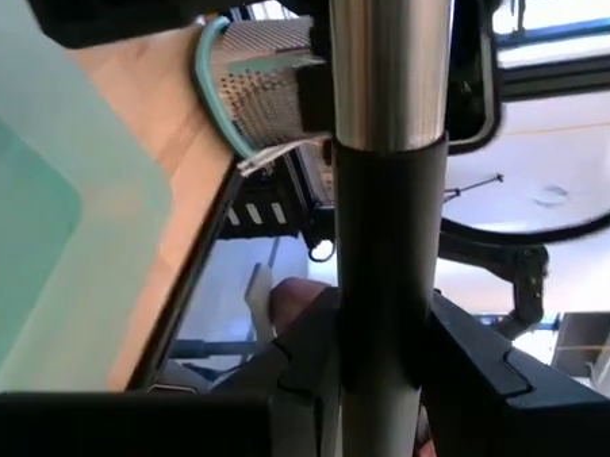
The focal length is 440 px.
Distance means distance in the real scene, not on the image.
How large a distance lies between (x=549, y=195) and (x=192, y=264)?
3.34m

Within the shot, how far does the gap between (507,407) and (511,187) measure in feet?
11.68

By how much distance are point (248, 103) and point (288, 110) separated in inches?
1.81

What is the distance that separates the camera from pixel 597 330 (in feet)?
11.42

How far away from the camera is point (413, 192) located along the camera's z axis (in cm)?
7.0

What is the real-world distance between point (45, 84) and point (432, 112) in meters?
0.32

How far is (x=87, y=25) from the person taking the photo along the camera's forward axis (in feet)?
0.40

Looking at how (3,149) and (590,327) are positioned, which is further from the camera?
(590,327)

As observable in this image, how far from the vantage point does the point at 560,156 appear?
3.03 metres

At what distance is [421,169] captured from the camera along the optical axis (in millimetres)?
69

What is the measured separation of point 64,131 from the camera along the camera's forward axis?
319 mm

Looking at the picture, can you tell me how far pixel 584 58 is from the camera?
1.688 ft

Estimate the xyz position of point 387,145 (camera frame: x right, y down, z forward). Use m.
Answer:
(0.013, -0.013, 0.068)

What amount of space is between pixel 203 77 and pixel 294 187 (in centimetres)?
29.1

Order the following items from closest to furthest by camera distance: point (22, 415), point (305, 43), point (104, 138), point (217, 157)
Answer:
1. point (22, 415)
2. point (104, 138)
3. point (305, 43)
4. point (217, 157)

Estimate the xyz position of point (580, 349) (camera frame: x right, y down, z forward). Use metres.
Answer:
(2.385, 1.046, 3.591)

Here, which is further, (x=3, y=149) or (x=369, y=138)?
(x=3, y=149)

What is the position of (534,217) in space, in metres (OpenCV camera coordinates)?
(1.777, -0.089, 3.253)

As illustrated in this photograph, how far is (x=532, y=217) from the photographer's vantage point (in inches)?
128.39

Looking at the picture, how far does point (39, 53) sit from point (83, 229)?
121 mm

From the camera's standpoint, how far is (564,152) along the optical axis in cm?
301.9

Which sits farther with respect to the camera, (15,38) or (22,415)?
(15,38)

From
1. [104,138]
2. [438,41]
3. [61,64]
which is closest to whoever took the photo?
[438,41]
